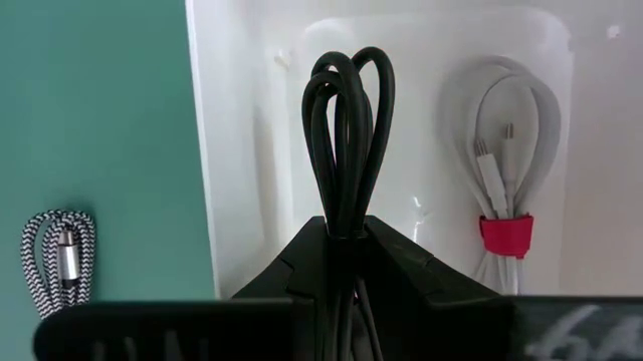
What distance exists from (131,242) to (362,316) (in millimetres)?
129

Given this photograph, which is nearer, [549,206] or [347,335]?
[347,335]

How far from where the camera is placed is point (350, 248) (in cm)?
9.1

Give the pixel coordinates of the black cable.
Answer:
(346, 130)

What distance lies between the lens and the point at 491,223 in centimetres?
13.8

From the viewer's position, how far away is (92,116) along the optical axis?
0.520 ft

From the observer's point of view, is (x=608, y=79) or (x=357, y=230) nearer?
(x=357, y=230)

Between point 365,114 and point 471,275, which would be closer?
point 365,114

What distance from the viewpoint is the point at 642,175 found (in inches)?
4.77

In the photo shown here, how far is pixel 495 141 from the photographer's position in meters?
0.140

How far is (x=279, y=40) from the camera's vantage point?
14.1cm

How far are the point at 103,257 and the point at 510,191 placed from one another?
19.8cm

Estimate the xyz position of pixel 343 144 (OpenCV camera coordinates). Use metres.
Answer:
(0.007, -0.010, 0.093)

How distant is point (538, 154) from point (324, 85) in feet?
0.337

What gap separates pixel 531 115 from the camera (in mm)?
137

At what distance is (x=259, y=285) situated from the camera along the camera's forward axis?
0.205ft

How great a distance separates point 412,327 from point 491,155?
96 millimetres

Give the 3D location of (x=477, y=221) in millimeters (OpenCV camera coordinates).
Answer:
(72, 19, 149)

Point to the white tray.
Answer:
[241, 150]
